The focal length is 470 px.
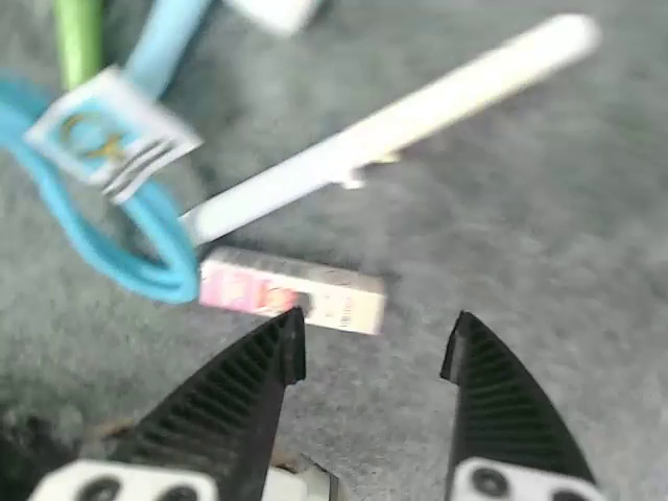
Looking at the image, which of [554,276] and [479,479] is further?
[554,276]

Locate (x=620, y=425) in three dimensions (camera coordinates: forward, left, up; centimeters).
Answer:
(19.0, -11.2, -7.0)

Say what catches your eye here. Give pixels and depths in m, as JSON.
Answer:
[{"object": "green marker", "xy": [78, 36], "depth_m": 0.131}, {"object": "white pen", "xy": [397, 129], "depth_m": 0.139}, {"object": "pink eraser", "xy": [293, 293], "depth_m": 0.154}]

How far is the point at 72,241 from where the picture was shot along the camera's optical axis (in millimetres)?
164

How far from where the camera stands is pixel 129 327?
0.18 m

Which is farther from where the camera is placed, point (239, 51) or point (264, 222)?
point (264, 222)

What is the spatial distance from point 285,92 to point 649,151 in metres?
0.11

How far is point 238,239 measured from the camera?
0.16 m

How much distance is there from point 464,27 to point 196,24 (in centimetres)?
7.5

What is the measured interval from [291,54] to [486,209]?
0.08m

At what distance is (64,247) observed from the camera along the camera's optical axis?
6.50 inches

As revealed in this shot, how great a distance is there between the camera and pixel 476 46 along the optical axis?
13.4cm

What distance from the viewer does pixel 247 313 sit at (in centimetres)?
17.3

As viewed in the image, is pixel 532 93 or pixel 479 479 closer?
pixel 479 479

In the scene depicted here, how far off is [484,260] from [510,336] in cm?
3.4

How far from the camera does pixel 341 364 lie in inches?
7.07

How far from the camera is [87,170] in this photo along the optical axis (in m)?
0.13

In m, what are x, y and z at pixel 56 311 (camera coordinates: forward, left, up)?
(0.177, 0.107, -0.023)
